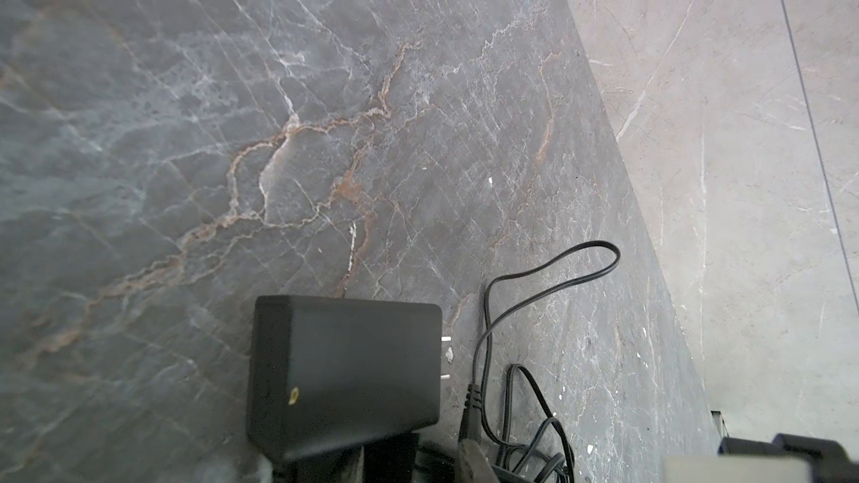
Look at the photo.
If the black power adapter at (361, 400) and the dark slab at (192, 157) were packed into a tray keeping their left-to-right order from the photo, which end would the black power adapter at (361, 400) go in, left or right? Right
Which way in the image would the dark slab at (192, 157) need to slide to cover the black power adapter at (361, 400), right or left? Right
